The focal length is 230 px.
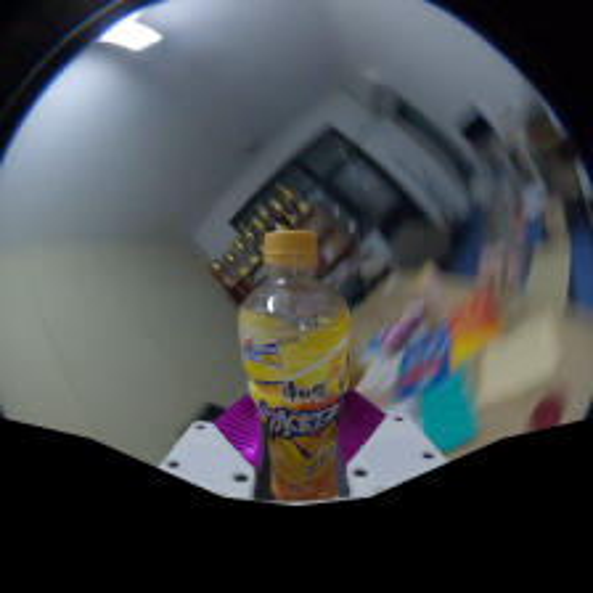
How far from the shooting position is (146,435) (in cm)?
108.7

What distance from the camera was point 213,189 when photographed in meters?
2.98

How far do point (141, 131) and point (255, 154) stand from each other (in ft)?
6.50

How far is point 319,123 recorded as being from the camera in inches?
117.58

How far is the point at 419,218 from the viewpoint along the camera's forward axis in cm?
303.8

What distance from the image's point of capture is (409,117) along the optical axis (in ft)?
7.59

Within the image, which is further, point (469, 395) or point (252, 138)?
point (252, 138)

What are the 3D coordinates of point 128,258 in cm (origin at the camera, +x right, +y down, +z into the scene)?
(-191.9, -42.6, 209.5)

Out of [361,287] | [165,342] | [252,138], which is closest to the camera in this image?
[165,342]

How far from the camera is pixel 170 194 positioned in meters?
2.40

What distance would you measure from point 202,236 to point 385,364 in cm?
365.6

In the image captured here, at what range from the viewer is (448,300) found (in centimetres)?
64.4

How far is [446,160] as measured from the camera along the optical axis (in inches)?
103.32

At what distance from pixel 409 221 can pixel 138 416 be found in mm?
3922

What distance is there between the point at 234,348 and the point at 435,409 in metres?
2.52

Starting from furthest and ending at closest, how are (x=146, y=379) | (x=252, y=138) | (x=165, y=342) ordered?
(x=252, y=138), (x=165, y=342), (x=146, y=379)

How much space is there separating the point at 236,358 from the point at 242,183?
2653 millimetres

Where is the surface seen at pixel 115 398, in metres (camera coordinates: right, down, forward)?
(-1.245, 0.705, 1.075)

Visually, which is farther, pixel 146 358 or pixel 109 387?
pixel 146 358

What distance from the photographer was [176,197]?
8.232 feet

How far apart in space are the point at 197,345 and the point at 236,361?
520 mm

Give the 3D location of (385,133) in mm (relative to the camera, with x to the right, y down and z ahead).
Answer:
(1424, -2609, 2842)

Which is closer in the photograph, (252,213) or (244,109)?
(244,109)
